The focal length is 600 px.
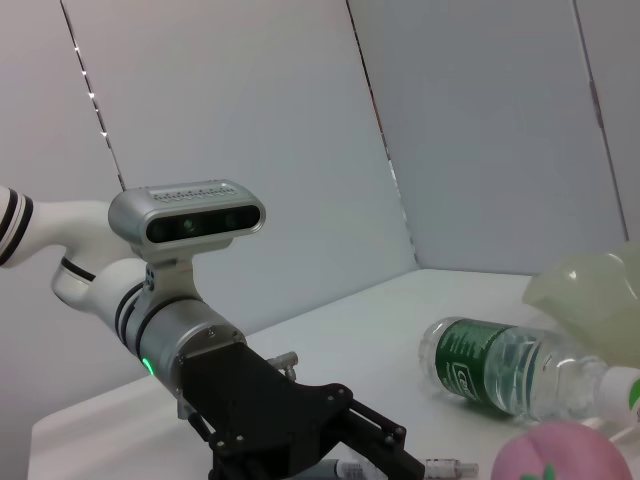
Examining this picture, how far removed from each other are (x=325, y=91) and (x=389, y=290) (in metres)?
0.322

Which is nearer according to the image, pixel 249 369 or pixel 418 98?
pixel 249 369

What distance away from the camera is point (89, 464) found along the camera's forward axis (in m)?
0.568

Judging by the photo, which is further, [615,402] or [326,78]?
[326,78]

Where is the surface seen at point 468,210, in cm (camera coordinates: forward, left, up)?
(84.8, -19.8, 4.3)

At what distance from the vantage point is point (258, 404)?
1.093 feet

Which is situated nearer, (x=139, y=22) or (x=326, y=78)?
(x=139, y=22)

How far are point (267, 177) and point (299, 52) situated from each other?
0.197 metres

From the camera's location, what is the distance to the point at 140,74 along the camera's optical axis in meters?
0.831

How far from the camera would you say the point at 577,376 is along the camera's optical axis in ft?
1.217

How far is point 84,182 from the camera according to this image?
805 mm

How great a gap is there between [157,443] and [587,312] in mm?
411

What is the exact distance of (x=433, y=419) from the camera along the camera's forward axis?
0.462 metres

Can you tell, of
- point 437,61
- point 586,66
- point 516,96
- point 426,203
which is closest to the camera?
point 586,66

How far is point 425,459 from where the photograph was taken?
16.05 inches

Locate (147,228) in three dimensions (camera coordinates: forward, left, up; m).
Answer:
(0.363, 0.107, 0.008)

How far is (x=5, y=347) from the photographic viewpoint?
0.766m

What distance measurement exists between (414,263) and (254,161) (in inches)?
12.44

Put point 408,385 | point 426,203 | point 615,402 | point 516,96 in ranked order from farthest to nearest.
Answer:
point 426,203, point 516,96, point 408,385, point 615,402

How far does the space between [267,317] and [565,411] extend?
0.586m

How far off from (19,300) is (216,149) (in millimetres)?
325

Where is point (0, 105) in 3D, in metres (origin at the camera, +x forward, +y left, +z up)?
(0.759, 0.405, 0.169)

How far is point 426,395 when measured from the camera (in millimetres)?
507
